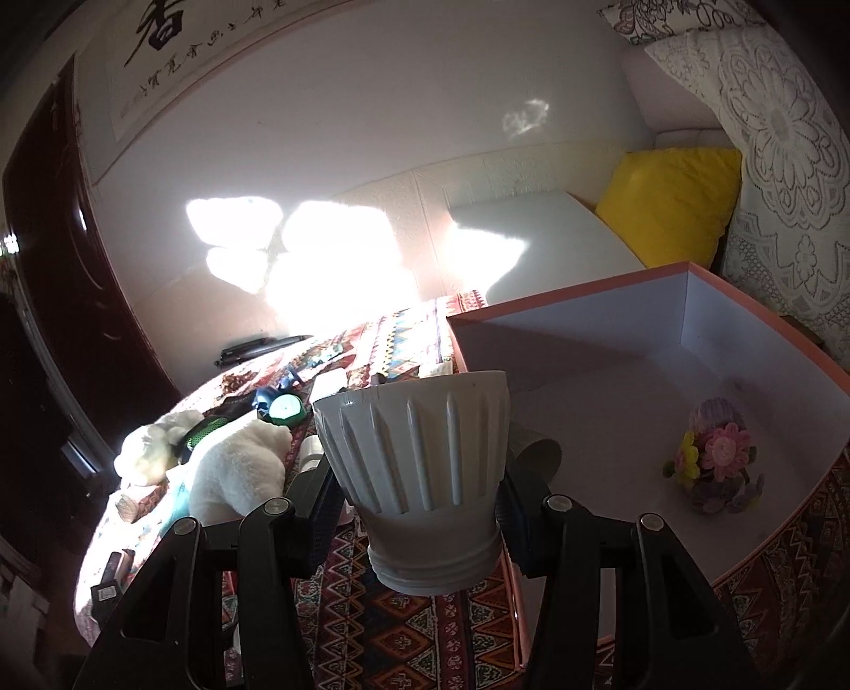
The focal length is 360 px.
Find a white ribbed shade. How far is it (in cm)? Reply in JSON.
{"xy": [419, 462], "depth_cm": 7.1}
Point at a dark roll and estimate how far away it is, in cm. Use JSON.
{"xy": [540, 453], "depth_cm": 29.9}
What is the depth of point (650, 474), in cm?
26.1
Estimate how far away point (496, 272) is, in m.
0.555
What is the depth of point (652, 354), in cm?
39.5
